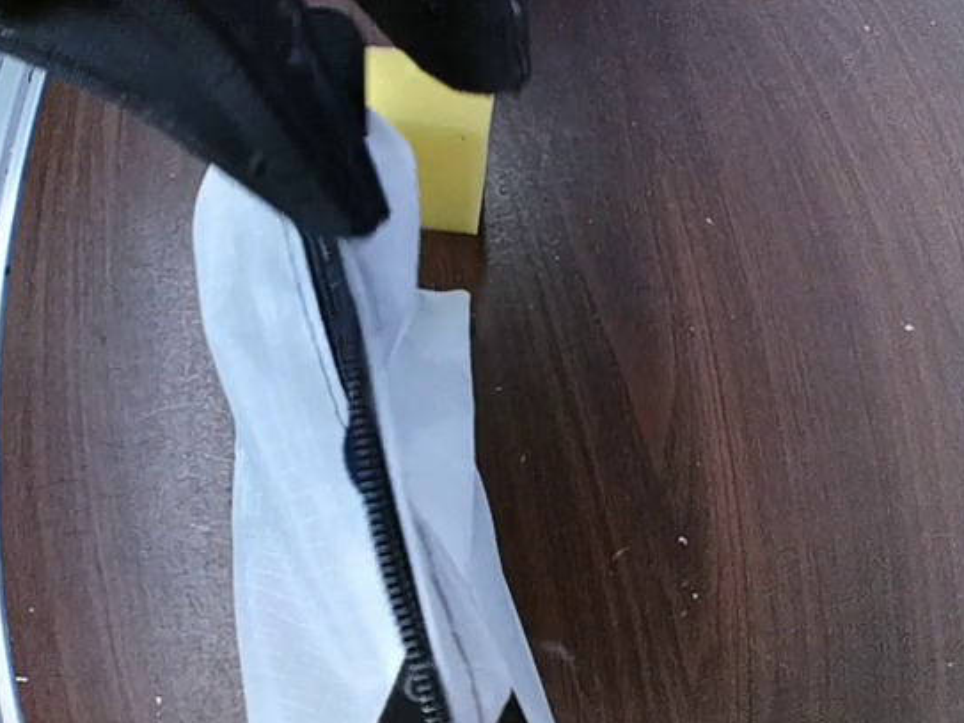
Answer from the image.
Suppose the image is a map with north at the bottom. Is the yellow sponge block at (442, 121) north of the white pouch at (320, 649)?
=> No
In photo terms, if a rope tied to the white pouch at (320, 649) is pulled rightwards, does the white pouch at (320, 649) move away from the centre or toward the centre?
=> Toward the centre
